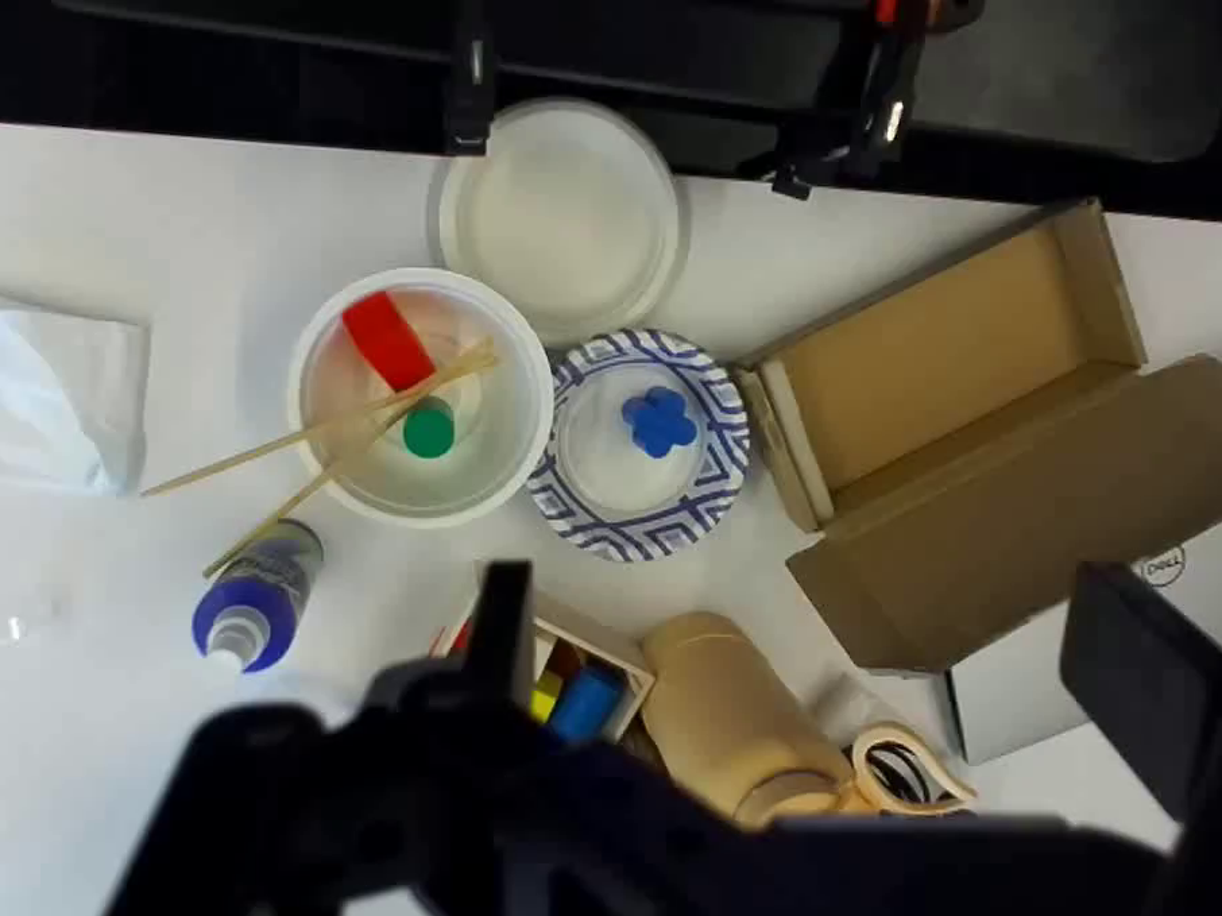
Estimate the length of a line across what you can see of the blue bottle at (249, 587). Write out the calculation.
Real span ≈ 4.6 cm
Opposite edges: (220, 573), (301, 614)
Span in pixels = √((301 − 220)² + (614 − 573)²) = 91 px
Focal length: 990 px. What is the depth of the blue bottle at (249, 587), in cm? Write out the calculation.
Depth = focal length × real span / span in pixels = 990 × 4.6 / 91 = 50.0 cm
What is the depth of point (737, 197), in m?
0.65
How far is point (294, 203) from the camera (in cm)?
60.2
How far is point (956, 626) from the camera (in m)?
0.57
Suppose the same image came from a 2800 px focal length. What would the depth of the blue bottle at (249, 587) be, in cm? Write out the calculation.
Depth = focal length × real span / span in pixels = 2800 × 4.6 / 91 = 141.5 cm
